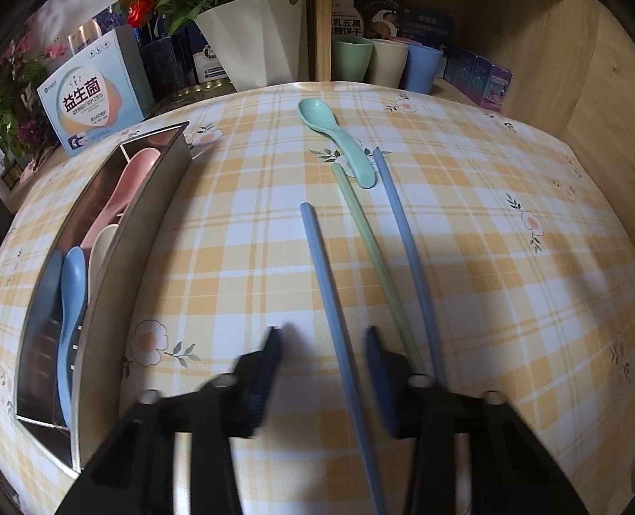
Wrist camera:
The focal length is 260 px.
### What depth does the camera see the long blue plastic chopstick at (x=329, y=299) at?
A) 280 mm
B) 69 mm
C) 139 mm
C

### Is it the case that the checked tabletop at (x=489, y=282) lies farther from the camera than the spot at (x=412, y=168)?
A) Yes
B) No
B

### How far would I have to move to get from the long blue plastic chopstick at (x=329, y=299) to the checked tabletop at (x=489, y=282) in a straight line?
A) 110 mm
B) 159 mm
A

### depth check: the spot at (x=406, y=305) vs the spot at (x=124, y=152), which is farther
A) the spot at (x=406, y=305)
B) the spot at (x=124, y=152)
B

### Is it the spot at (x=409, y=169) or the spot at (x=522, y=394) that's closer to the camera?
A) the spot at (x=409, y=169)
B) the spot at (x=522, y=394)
B

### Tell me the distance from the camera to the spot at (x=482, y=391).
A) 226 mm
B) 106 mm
B

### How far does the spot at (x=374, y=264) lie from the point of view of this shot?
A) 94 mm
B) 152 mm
B

